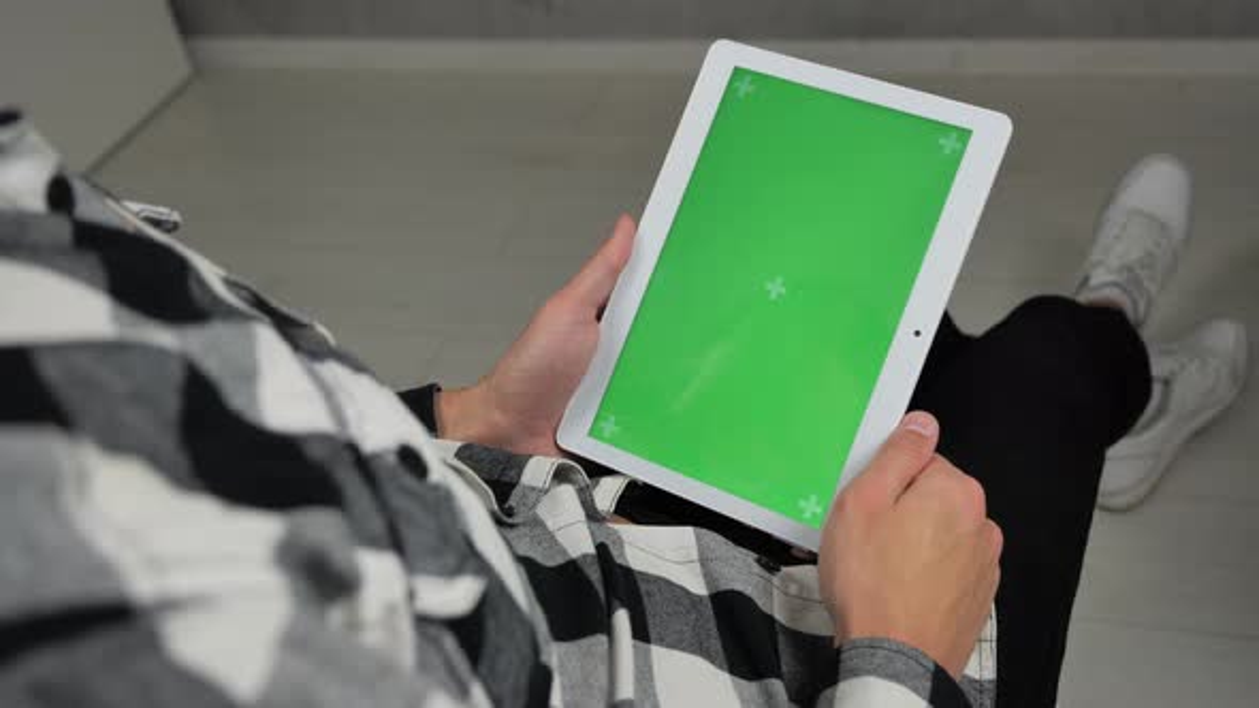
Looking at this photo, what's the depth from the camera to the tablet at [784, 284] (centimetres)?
110 centimetres
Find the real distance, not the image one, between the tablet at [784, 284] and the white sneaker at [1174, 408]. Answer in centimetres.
53 centimetres
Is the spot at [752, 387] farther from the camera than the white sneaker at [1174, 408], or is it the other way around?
The white sneaker at [1174, 408]
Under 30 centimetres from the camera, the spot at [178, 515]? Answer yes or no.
No
